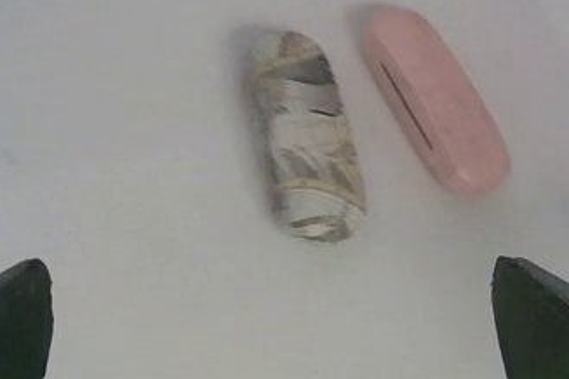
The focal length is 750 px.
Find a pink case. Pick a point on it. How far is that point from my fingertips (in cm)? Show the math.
Where the fingertips would meet: pixel (272, 280), depth ≈ 14.9 cm
Pink case: pixel (432, 98), depth ≈ 54.7 cm
Forward = object depth - fingertip depth = 54.7 - 14.9 = 39.8 cm
Right of the fingertips ≈ 11.1 cm
Down from the fingertips ≈ -8.6 cm
Distance = √(forward² + right² + down²) = √(39.8² + 11.1² + (-8.6)²) = 42.2 cm
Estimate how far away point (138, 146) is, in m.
0.49
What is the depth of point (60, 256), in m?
0.45
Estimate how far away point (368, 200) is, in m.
0.53
